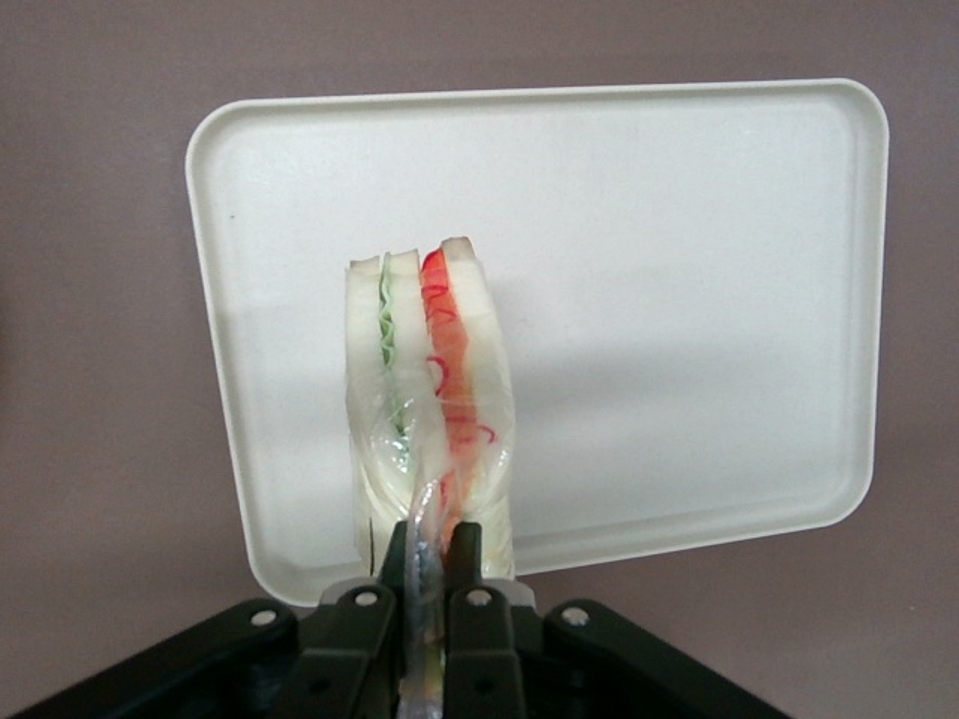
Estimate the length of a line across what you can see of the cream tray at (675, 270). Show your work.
Actual span: about 26.8 cm
Edges: (535, 90), (555, 567)
Span in pixels = sqrt((555 - 535)^2 + (567 - 90)^2) = 477 px
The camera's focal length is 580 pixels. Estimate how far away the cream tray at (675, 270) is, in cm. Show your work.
Distance = focal length * actual span / span in pixels = 580 * 26.8 / 477 = 32.6 cm
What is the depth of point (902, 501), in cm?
38.4
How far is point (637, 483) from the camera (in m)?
0.35
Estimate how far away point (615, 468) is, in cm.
34.8
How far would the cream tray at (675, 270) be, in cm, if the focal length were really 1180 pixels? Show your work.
Distance = focal length * actual span / span in pixels = 1180 * 26.8 / 477 = 66.3 cm
